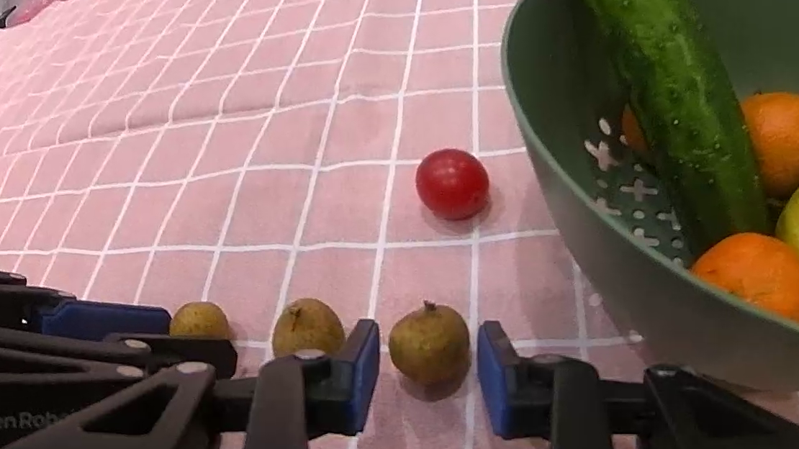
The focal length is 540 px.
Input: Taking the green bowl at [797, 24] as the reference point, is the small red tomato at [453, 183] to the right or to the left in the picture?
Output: left
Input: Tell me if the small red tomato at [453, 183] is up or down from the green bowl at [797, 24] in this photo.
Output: down
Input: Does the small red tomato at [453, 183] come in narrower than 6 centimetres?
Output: yes
